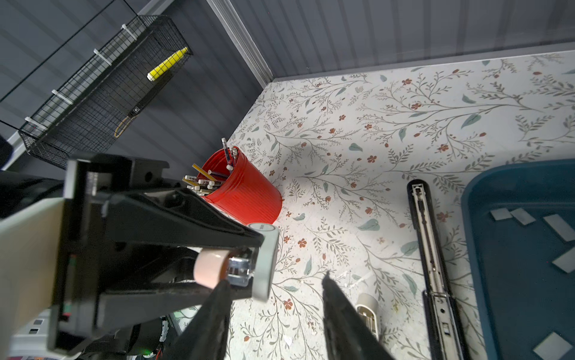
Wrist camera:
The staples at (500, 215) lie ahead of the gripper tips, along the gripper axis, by fourteen centimetres.
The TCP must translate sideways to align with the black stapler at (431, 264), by nineteen centimetres to the right.
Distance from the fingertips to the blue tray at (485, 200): thirty centimetres.
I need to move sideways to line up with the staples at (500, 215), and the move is twenty-eight centimetres to the right.
